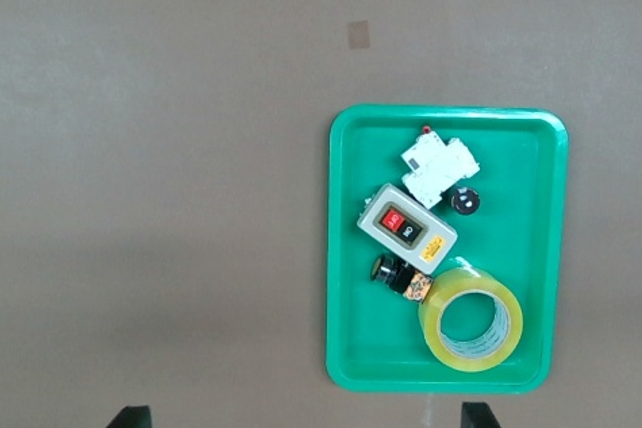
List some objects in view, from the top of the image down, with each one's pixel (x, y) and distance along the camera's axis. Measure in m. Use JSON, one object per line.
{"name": "white circuit breaker", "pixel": [435, 166], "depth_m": 0.576}
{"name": "yellow tape roll", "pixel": [500, 340], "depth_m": 0.594}
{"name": "green tray", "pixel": [375, 342], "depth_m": 0.636}

